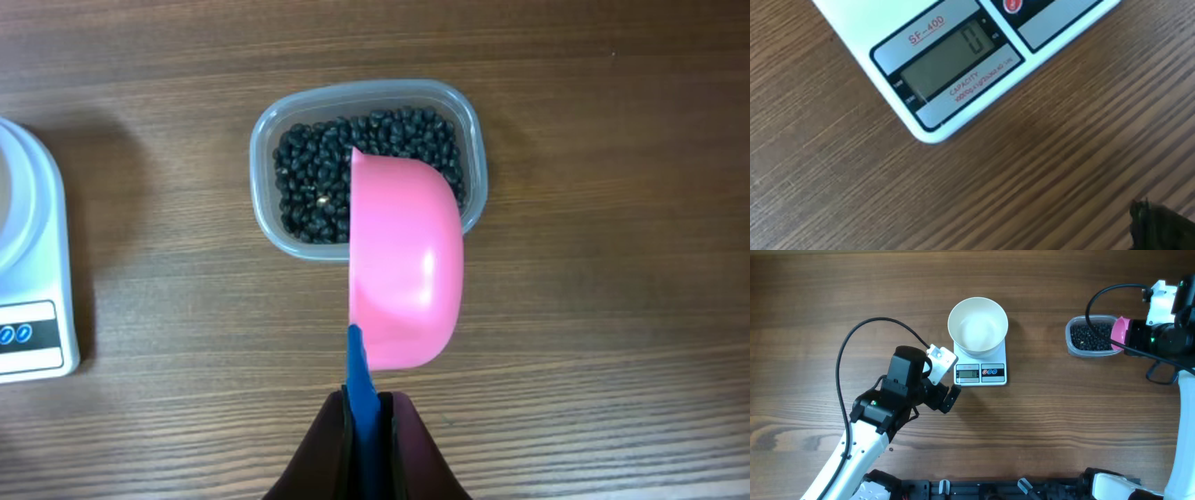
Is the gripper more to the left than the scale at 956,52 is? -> yep
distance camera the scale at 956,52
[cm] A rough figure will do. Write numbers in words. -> twenty-four centimetres
